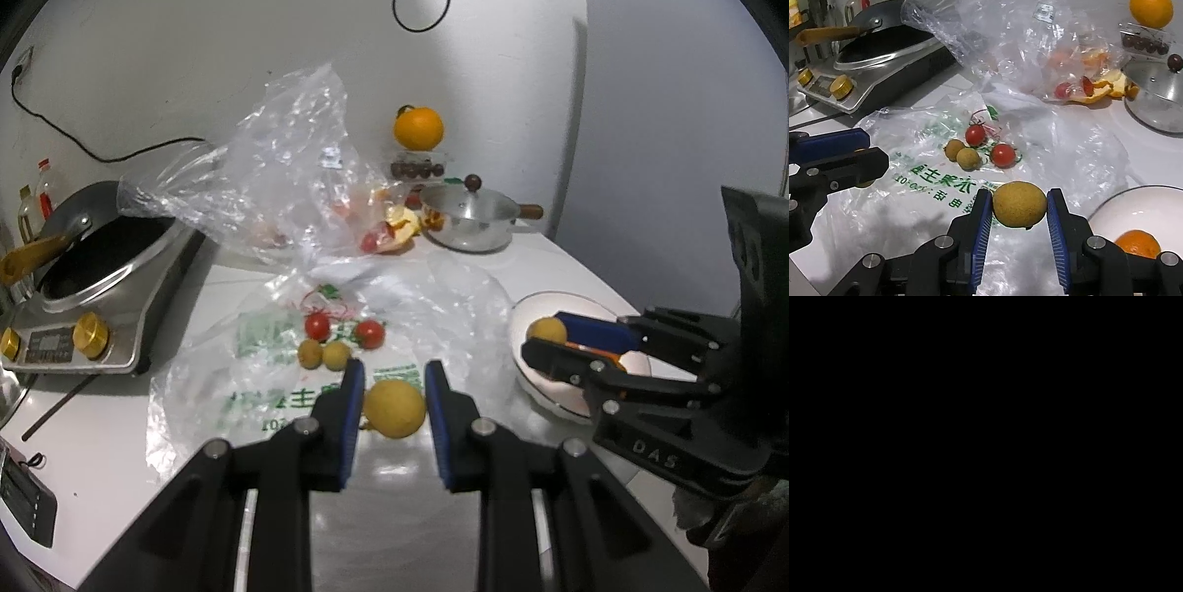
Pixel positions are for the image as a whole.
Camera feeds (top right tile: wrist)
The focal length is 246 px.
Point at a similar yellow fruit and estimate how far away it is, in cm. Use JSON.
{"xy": [1020, 203], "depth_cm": 10.8}
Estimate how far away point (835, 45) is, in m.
0.849
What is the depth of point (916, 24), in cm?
46.4
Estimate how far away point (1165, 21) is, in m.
0.398
